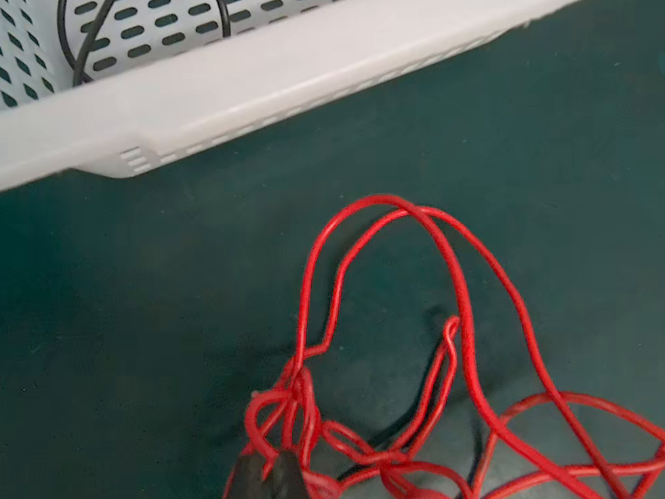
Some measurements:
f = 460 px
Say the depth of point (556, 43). 0.232 m.
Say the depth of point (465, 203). 0.205 m.
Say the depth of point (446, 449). 0.181 m.
